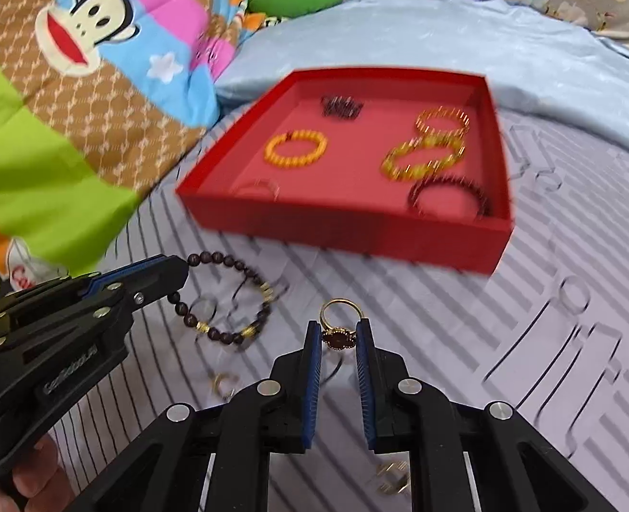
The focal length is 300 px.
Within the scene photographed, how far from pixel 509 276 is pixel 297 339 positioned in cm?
14.4

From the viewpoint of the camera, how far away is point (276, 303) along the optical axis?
197 millimetres

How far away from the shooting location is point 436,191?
0.722 ft

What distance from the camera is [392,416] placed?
0.07 metres

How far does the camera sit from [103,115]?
302 mm

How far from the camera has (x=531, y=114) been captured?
0.859 feet

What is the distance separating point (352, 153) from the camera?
0.894 feet

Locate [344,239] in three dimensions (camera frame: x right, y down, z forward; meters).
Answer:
(0.019, -0.010, 0.192)

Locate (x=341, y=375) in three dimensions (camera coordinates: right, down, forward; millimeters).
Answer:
(15, 68, 159)

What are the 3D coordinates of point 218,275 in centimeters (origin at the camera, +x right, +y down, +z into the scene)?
(-7.6, 1.5, 22.4)

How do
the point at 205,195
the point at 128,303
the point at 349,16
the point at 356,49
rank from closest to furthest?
the point at 128,303 → the point at 205,195 → the point at 356,49 → the point at 349,16

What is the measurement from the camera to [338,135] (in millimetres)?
298

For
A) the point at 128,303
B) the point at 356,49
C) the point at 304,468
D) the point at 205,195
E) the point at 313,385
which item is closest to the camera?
the point at 313,385

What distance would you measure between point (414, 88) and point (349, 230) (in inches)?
9.29

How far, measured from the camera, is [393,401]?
0.07m

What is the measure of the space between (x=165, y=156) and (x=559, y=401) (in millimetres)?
461

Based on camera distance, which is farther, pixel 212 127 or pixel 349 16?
pixel 349 16

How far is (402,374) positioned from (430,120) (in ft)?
0.95

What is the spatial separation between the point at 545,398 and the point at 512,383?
0.03 meters

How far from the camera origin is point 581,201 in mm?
179

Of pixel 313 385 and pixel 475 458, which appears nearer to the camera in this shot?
pixel 475 458

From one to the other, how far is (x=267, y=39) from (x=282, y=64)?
25.8cm

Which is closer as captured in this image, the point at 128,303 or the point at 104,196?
the point at 128,303
